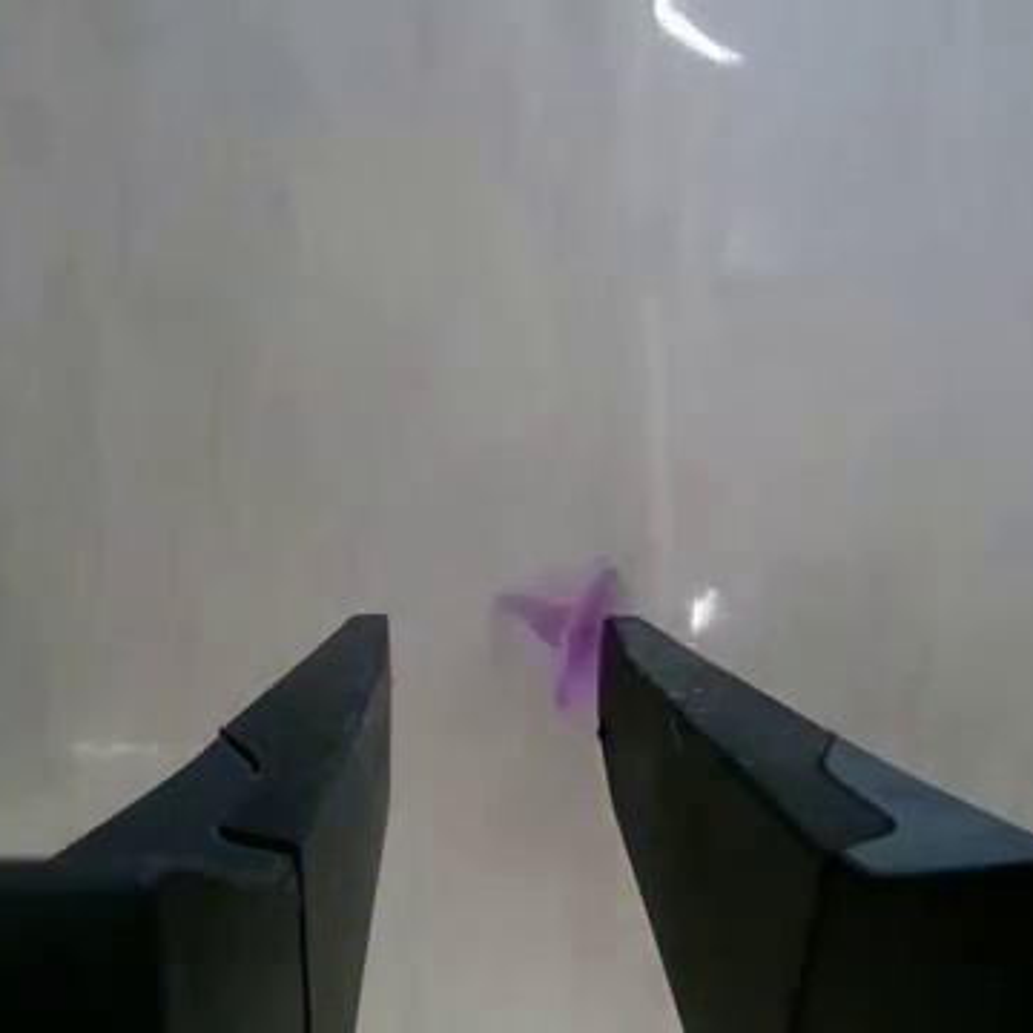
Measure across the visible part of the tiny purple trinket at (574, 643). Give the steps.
Real size ≈ 1.8 cm
Endpoints: (560, 594), (590, 698)
Apparent size = √((590 − 560)² + (698 − 594)²) = 108 px
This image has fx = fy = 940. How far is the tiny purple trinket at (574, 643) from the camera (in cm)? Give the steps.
Depth = focal length × real size / apparent size = 940 × 1.8 / 108 = 15.7 cm
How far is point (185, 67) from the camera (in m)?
0.216
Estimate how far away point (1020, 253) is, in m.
0.144
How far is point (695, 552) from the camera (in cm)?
15.6
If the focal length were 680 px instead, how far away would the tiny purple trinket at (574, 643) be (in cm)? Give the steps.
Depth = focal length × real size / apparent size = 680 × 1.8 / 108 = 11.3 cm
